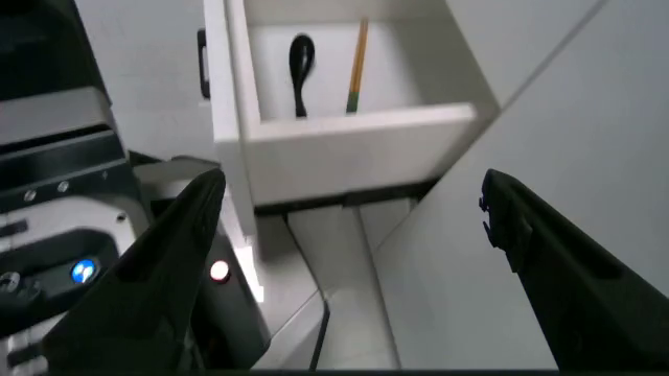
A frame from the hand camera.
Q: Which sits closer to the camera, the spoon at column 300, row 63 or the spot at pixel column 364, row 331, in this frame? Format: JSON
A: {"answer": "spoon at column 300, row 63"}
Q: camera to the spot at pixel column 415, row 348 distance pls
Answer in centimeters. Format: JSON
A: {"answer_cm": 47.4}
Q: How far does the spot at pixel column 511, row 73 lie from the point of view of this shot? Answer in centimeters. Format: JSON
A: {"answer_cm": 24.1}
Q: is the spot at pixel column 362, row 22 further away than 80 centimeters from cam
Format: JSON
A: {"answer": false}
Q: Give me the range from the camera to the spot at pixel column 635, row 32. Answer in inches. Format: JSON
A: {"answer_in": 6.2}
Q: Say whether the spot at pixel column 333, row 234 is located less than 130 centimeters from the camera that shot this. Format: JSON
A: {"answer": true}
